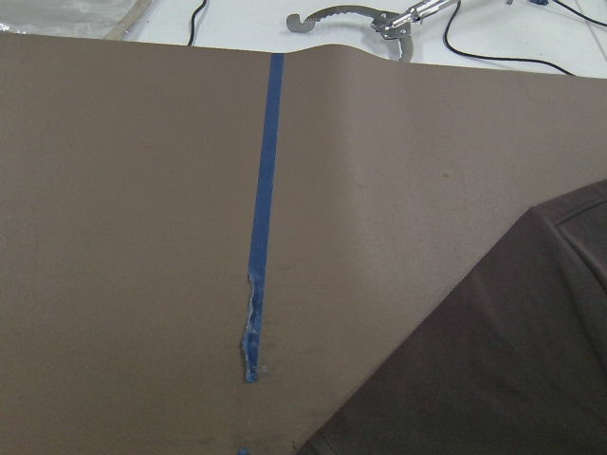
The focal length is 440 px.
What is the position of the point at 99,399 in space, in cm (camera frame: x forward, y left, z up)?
(21.2, 9.9, -8.2)

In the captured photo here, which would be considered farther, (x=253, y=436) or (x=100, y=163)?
(x=100, y=163)

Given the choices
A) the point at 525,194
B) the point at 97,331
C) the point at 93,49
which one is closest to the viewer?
the point at 97,331

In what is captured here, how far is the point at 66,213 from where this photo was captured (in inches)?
10.48

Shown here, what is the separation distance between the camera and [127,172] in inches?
11.23

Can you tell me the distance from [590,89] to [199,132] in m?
0.314

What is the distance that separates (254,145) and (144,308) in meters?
0.131

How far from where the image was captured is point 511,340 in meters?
0.241

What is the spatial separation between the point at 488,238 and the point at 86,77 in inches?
12.10

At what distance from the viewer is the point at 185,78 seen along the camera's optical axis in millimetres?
335

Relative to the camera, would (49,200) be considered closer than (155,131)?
Yes

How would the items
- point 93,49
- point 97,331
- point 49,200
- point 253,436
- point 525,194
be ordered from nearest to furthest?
point 253,436 → point 97,331 → point 49,200 → point 525,194 → point 93,49

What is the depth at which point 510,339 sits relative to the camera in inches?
9.48

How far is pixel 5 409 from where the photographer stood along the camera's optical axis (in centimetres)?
20.7

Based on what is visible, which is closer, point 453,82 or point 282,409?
point 282,409

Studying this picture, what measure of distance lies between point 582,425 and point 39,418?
0.868ft

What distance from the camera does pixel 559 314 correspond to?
251 mm

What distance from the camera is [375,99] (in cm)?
33.5

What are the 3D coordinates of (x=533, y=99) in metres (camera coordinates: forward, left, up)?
(0.347, -0.181, 0.103)

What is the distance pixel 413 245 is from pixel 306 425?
12.1 centimetres

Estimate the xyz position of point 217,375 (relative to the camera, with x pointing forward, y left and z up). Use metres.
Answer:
(0.221, 0.043, -0.073)

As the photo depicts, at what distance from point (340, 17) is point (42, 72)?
36.6 cm

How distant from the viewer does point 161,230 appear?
0.865ft
